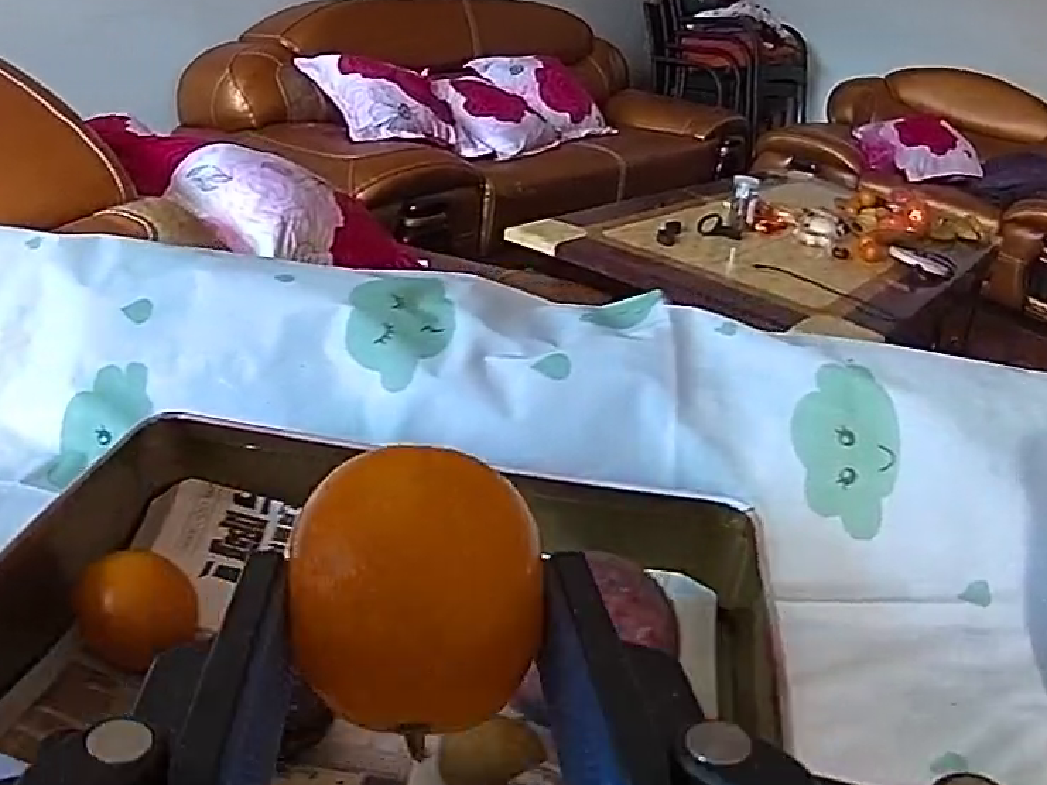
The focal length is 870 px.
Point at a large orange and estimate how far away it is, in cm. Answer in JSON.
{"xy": [417, 606], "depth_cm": 10.1}
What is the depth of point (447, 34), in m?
2.993
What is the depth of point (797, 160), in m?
3.163
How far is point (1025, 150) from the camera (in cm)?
283.6
